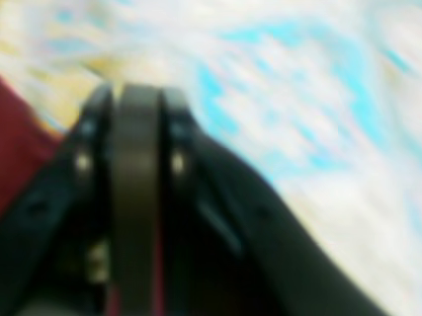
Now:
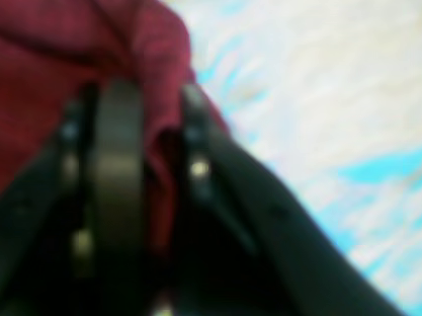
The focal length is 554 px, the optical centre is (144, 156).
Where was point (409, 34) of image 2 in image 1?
out of view
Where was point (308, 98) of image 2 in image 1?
out of view
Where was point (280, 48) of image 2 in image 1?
out of view
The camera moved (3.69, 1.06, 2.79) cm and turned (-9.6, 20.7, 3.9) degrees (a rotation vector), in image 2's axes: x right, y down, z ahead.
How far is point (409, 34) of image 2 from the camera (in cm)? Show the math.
Same point in image 1: out of view, so can't triangulate
Depth ≈ 28.9 cm
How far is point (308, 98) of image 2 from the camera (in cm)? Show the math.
Same point in image 1: out of view, so can't triangulate
Depth ≈ 27.3 cm
